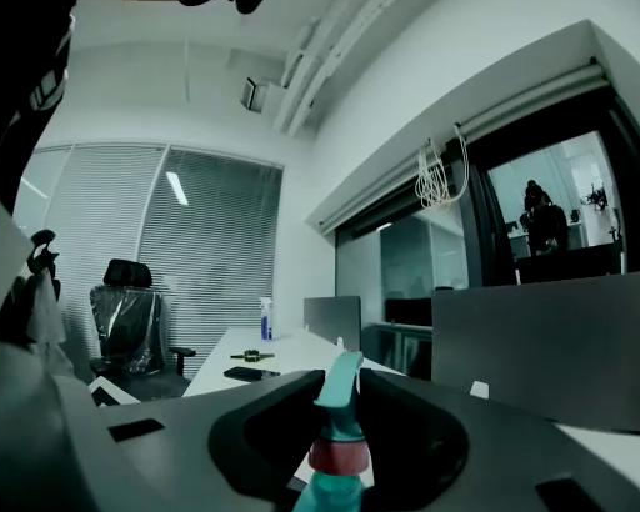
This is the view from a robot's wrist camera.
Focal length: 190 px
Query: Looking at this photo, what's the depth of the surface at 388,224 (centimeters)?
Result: 156.1cm
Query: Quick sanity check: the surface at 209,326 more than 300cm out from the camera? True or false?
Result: false
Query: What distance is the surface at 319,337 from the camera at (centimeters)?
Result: 107.6cm
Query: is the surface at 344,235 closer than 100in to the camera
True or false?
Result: true
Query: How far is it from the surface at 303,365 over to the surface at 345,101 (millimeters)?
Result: 1939mm
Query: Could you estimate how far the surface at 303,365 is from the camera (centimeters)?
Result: 60.9cm
